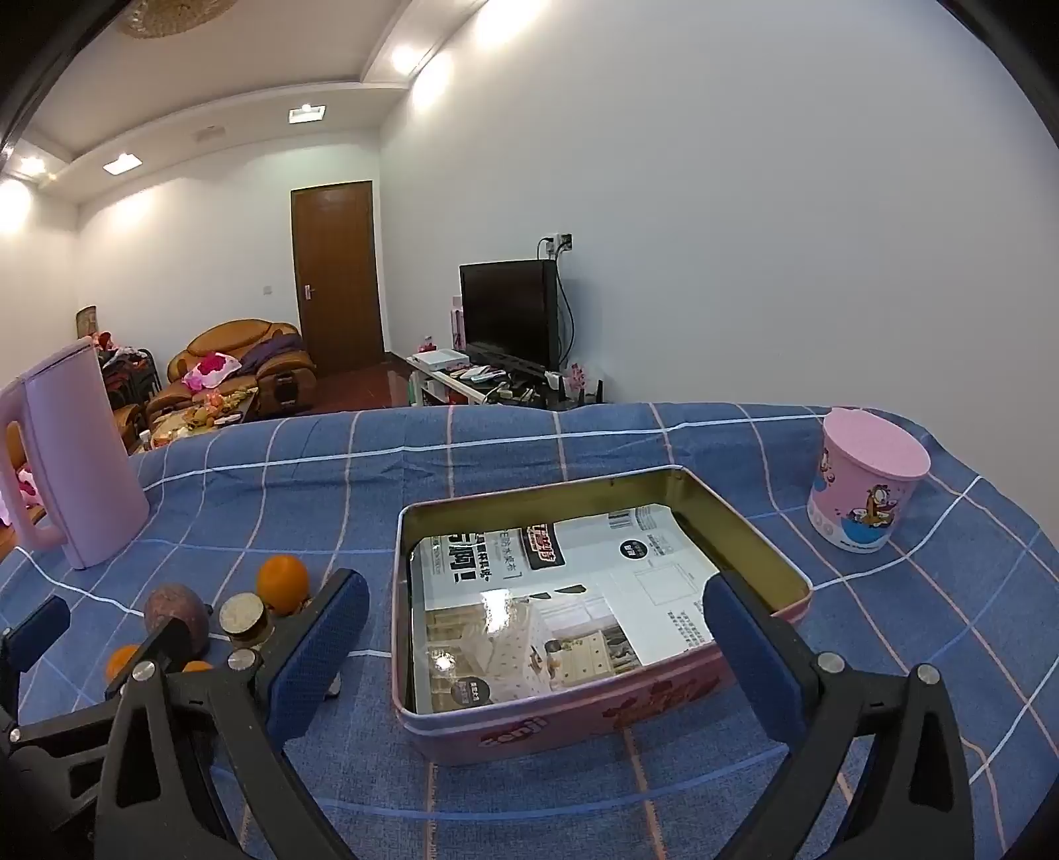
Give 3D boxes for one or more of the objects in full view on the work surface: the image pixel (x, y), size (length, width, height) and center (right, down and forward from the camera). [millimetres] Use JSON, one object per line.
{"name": "pink rectangular tin box", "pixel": [537, 723], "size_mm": [211, 162, 44], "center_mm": [32, 86, 207]}

